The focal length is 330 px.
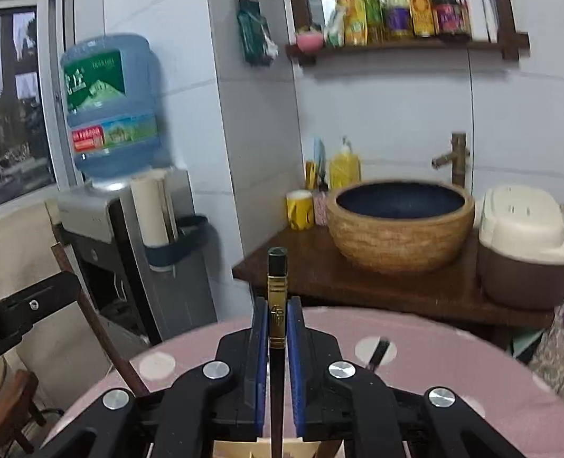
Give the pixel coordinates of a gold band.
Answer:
(276, 306)

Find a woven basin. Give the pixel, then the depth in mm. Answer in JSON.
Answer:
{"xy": [400, 222], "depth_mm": 622}

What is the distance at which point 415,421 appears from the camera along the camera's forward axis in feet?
0.212

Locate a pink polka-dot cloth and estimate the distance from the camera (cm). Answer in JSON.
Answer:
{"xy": [461, 359], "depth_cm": 43.9}

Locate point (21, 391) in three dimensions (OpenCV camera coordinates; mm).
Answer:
(-478, 303, 396)

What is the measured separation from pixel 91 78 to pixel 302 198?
709 millimetres

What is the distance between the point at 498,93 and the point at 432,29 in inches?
10.65

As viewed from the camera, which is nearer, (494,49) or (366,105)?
(494,49)

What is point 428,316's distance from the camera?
1.977 feet

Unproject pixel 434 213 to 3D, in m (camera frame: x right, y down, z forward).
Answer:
(0.425, -0.041, 0.832)

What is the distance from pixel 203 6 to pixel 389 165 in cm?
73.2

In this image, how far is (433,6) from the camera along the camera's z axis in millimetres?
656

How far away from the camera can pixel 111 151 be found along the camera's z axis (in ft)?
2.344

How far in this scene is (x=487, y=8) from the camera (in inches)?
23.65

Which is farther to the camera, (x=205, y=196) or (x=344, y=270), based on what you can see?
(x=205, y=196)

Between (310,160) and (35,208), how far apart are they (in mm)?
932

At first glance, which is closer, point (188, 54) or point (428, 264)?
point (428, 264)

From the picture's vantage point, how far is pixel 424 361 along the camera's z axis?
455 millimetres

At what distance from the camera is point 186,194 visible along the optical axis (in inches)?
35.36

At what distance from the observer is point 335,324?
581mm
